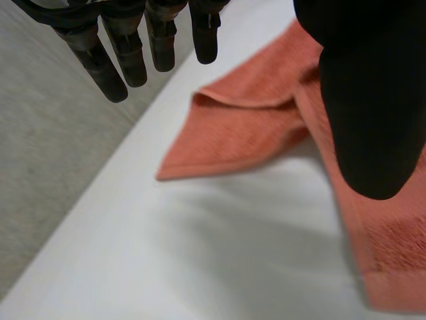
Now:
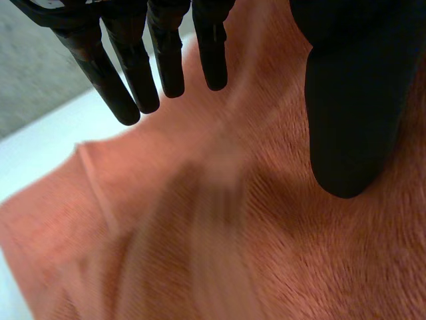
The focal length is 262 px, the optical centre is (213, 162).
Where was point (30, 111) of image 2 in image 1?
[152, 96]
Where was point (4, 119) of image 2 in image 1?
[137, 108]
